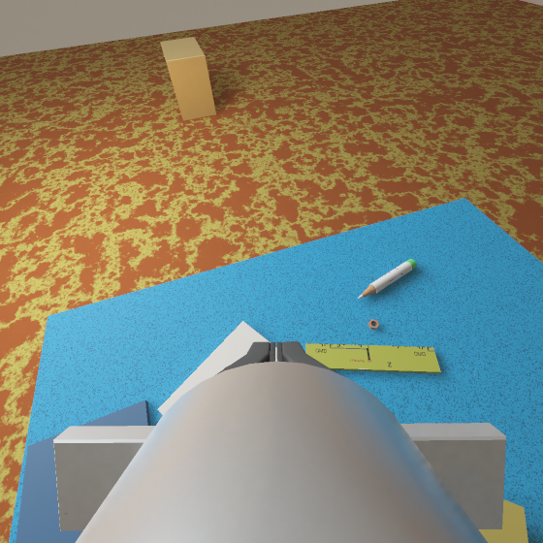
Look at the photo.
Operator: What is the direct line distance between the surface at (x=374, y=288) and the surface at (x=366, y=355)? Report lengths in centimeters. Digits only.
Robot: 7.9
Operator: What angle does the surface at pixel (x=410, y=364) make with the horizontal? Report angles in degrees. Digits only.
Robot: 0
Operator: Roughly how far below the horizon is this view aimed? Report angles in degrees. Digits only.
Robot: 54
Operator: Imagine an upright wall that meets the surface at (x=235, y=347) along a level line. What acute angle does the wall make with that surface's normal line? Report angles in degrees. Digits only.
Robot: 0
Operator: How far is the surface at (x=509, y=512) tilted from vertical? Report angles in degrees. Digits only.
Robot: 90
